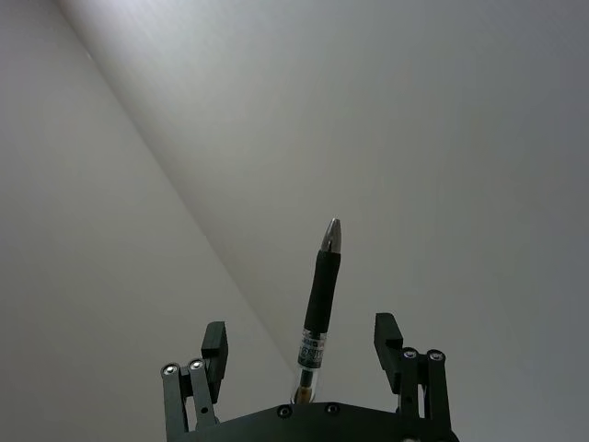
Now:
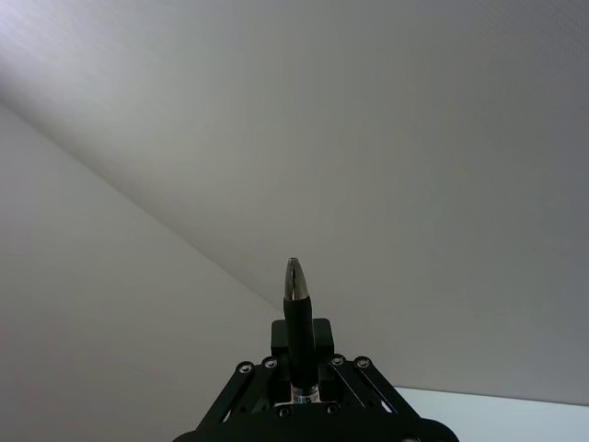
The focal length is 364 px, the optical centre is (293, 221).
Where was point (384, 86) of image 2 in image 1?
[438, 134]
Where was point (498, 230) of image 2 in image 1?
[502, 295]
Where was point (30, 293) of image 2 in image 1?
[55, 231]
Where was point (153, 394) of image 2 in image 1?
[123, 366]
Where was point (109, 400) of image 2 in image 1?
[81, 355]
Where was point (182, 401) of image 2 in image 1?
[147, 383]
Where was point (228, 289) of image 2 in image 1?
[228, 295]
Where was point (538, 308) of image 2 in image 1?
[521, 389]
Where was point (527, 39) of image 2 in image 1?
[569, 123]
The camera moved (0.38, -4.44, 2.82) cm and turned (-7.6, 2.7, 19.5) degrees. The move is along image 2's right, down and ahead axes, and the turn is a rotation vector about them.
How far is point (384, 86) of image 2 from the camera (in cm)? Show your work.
Same point in image 1: (438, 134)
Lens distortion: small
Corrected for the turn = (438, 134) rotated by (7.6, -2.7, -19.5) degrees = (379, 41)
Parallax in y = 41 − 86 = -45 px
Pixels from centre = 41 − 221 = -180 px
Depth = (focal length × move down − pixels from centre × move ahead) ÷ parallax = (364 × (-4.44) − (-180) × 2.82) ÷ (-45) = (-1616.16 − (-507.6)) ÷ (-45) = -1108.56 ÷ (-45) = 24.6 cm
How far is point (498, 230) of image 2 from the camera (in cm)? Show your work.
Same point in image 1: (502, 295)
Lens distortion: small
Corrected for the turn = (502, 295) rotated by (7.6, -2.7, -19.5) degrees = (483, 177)
Parallax in y = 177 − 230 = -53 px
Pixels from centre = 177 − 221 = -44 px
Depth = (focal length × move down − pixels from centre × move ahead) ÷ parallax = (364 × (-4.44) − (-44) × 2.82) ÷ (-53) = (-1616.16 − (-124.08)) ÷ (-53) = -1492.08 ÷ (-53) = 28.2 cm
